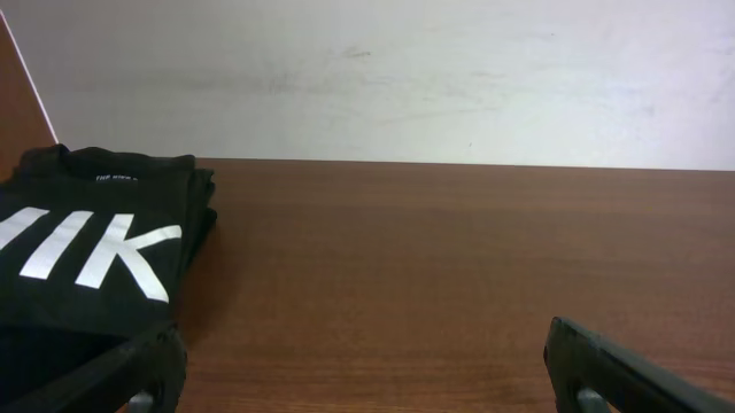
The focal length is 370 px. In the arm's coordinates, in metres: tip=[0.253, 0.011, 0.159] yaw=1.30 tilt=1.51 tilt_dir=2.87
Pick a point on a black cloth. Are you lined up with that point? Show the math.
Black cloth: pixel (103, 182)
Spot straight below the gripper: below the picture
Gap right in the picture ≈ -0.248 m
Gap up in the picture ≈ 0.246 m
Picture right, in the arm's axes = (cos(yaw), sin(yaw)) = (cos(1.30), sin(1.30)) = (0.267, 0.964)
Picture up, in the arm's axes = (-sin(yaw), cos(yaw)) = (-0.964, 0.267)
Move = gap right × picture right + gap up × picture up = -0.248 × (0.267, 0.964) + 0.246 × (-0.964, 0.267) = (-0.303, -0.173) m
Goal = tip + move = (0.253, 0.011) + (-0.303, -0.173) = (-0.050, -0.162) m
Length of the move = √((-0.303)² + (-0.173)²) = 0.349 m
Lined up (within 0.02 m)? 0.349 ≥ 0.02, so no
